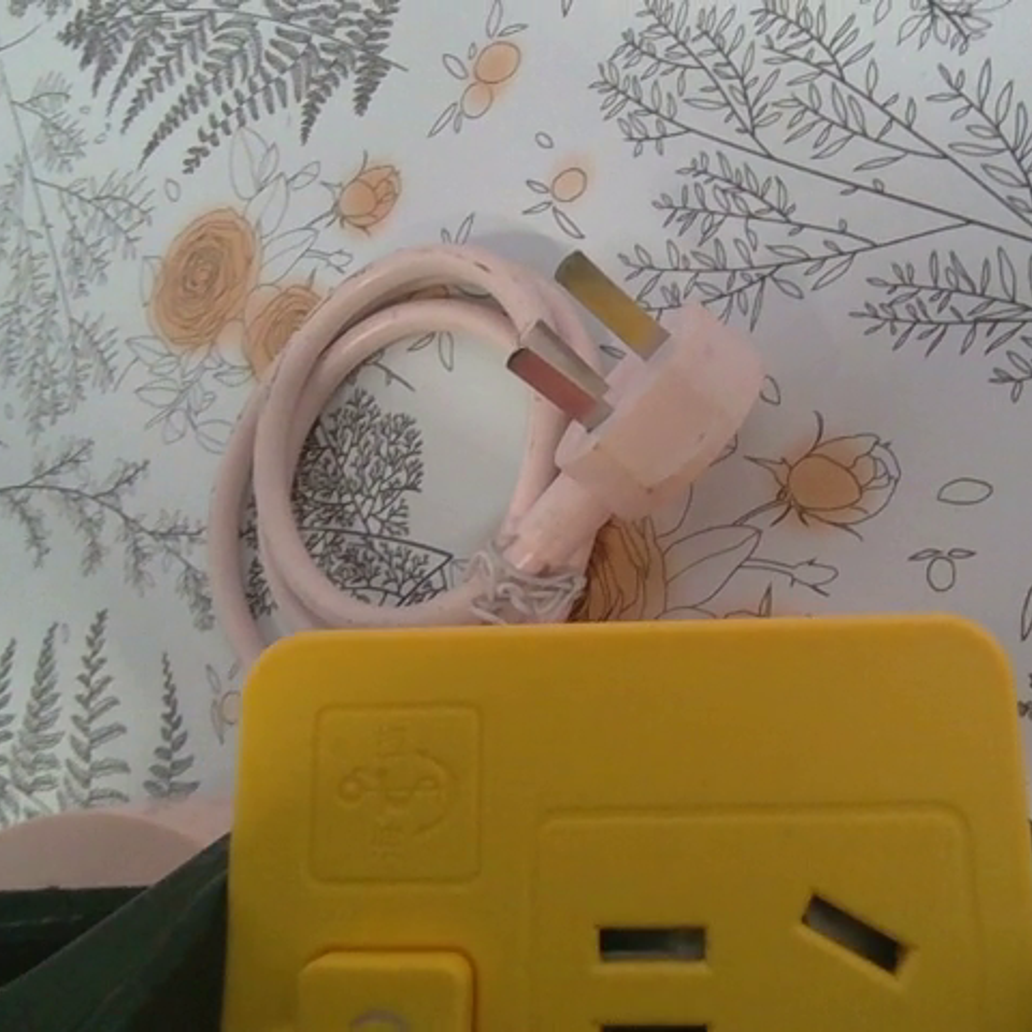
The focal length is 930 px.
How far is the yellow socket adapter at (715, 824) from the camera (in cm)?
7.2
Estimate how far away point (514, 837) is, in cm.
7.0
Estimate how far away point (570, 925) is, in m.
0.069
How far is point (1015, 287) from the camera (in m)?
0.154
